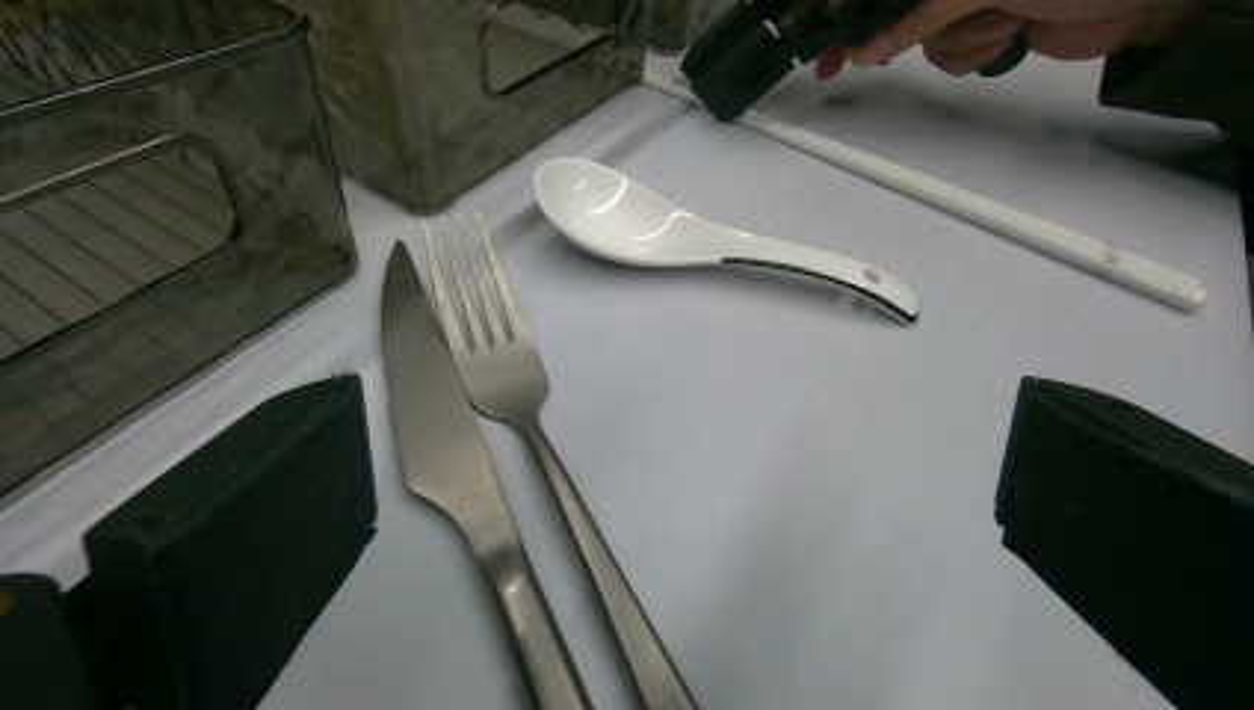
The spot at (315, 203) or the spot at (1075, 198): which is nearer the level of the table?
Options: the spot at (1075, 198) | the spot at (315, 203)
the spot at (1075, 198)
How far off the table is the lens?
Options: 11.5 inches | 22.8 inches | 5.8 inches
5.8 inches
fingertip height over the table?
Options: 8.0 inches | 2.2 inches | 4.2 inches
2.2 inches
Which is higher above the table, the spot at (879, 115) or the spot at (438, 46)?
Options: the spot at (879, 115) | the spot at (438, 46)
the spot at (438, 46)
